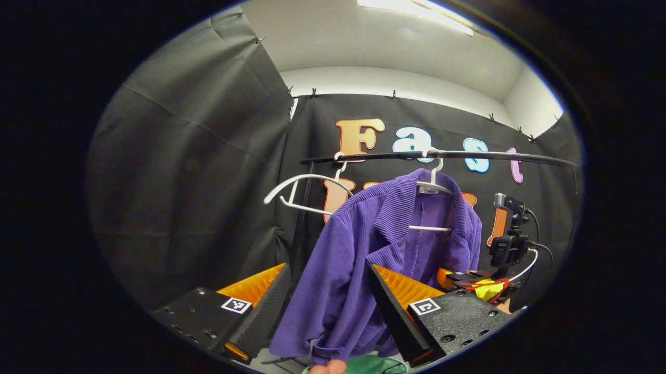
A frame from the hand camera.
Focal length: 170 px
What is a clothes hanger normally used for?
It is used to hang up clothes so they keep their shape and don't crease.
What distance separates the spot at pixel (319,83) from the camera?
188.3 centimeters.
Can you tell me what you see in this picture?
A purple corduroy jacket and an empty white hanger hang from a dark rail in front of black curtains with colourful letters, with my gripper's two black and orange jaws in the foreground.
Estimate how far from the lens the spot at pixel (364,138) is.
86.1 centimeters.
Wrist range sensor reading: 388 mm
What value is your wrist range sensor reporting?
388 mm
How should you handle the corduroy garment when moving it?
Grip it gently and lift it smoothly so the fabric doesn't get pulled or snagged.
